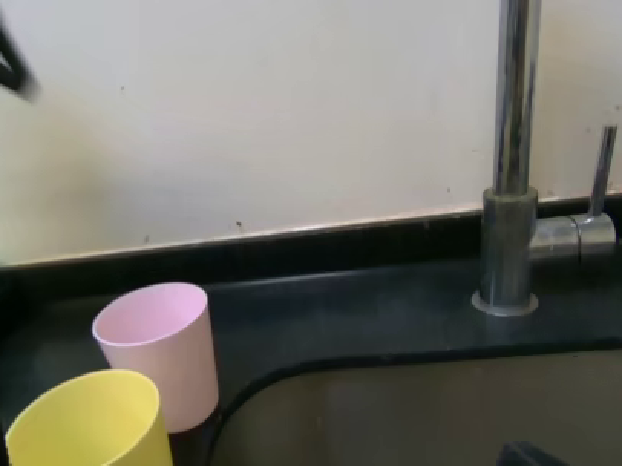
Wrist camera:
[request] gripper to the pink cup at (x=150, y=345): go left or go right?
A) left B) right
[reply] A
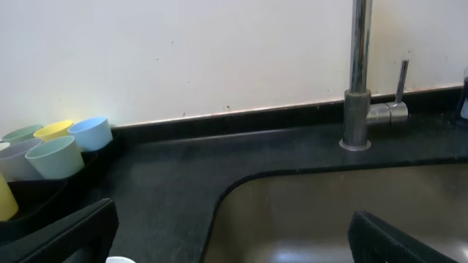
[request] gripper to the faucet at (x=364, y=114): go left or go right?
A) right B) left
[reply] A
